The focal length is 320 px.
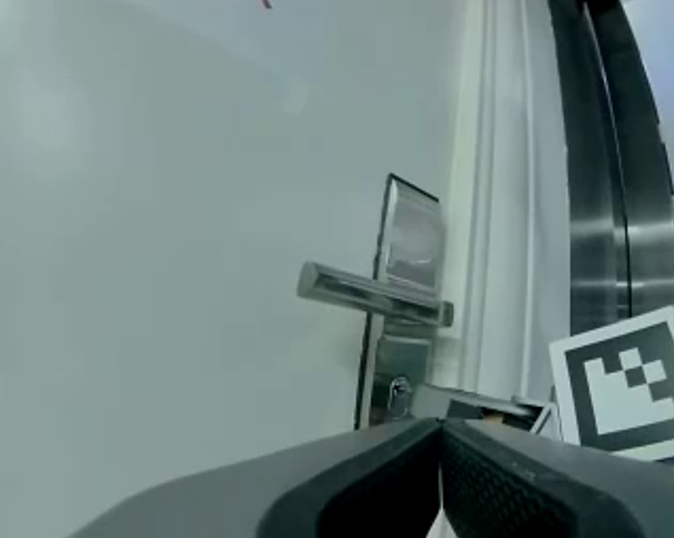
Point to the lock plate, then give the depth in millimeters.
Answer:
(410,227), 300 millimeters

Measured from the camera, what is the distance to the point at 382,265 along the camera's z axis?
28.2 cm

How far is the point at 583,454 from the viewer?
0.063m

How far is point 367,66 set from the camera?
0.993 ft

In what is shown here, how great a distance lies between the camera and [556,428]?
0.116m

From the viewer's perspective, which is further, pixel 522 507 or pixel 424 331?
pixel 424 331

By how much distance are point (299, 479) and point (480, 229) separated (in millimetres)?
306

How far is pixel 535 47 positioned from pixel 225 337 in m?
0.746

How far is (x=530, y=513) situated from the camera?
55mm

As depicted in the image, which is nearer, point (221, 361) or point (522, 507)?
point (522, 507)

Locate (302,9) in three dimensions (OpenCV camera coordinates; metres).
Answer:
(-0.048, -0.249, 0.268)

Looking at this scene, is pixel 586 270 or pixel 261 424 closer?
pixel 261 424

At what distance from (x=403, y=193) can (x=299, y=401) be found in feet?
0.685

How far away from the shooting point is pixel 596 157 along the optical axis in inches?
18.33

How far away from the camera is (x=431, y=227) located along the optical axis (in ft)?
1.029

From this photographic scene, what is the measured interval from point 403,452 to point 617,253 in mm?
598

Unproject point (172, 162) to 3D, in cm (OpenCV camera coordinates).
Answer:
(-11.4, -7.1, 21.4)

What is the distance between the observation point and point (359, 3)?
0.304 m
